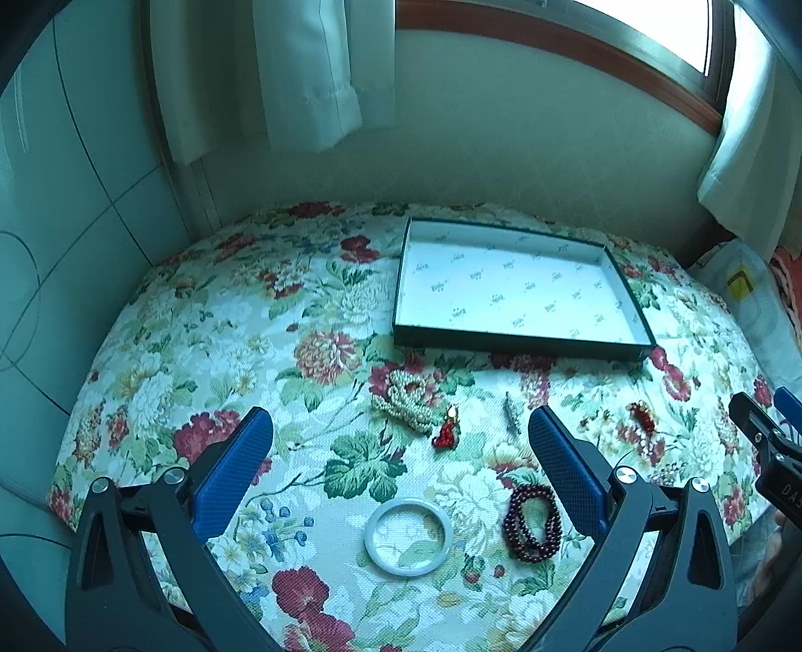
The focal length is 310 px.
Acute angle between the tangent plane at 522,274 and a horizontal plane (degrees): 0°
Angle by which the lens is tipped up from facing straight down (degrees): 40°
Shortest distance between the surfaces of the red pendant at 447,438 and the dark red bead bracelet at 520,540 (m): 0.067 m
